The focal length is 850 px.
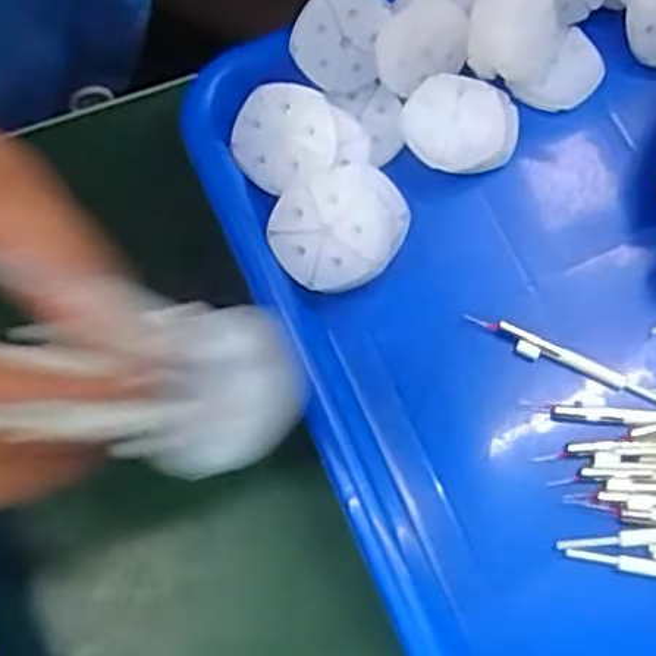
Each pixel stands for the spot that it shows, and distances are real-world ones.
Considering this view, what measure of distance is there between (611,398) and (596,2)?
6.07 inches

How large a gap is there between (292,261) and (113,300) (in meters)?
0.09

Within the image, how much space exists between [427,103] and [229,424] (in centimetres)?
16.2

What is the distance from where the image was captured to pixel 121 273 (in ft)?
0.69

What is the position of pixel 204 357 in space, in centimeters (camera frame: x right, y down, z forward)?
(-3.0, 0.7, 20.9)

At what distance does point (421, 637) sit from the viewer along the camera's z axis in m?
0.26

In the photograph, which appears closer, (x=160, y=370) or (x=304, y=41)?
(x=160, y=370)

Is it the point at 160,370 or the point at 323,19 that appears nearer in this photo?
the point at 160,370

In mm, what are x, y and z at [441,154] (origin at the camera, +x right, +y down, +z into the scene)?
(41, -63, 308)

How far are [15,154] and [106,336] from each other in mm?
51

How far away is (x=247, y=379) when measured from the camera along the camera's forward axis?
0.21 m

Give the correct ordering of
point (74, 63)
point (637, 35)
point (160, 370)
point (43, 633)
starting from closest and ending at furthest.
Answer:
1. point (160, 370)
2. point (43, 633)
3. point (637, 35)
4. point (74, 63)

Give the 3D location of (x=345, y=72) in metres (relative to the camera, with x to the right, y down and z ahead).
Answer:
(0.007, -0.095, 0.314)

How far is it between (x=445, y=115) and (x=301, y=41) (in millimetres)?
59

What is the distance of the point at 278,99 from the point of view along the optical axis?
303 millimetres

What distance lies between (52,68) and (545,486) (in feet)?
0.83

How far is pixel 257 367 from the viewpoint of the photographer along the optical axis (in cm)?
21.1

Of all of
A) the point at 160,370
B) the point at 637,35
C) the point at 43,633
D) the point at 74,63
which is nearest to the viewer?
the point at 160,370

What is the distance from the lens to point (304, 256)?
0.29 meters

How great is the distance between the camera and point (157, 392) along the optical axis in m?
0.20

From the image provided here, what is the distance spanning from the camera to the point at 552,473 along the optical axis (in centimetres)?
28.7

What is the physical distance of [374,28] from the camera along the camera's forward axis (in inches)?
11.97

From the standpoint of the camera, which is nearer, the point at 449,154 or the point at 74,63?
the point at 449,154
